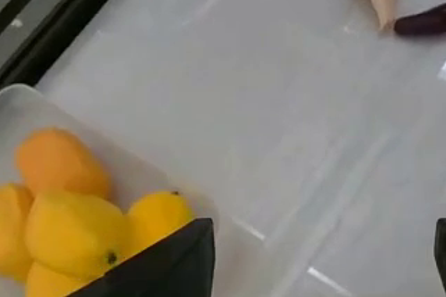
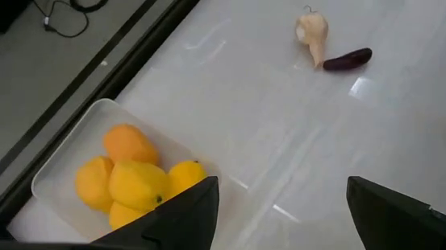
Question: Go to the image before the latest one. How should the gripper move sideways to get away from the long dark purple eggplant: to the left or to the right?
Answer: left

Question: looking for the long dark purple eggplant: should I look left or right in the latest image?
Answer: right

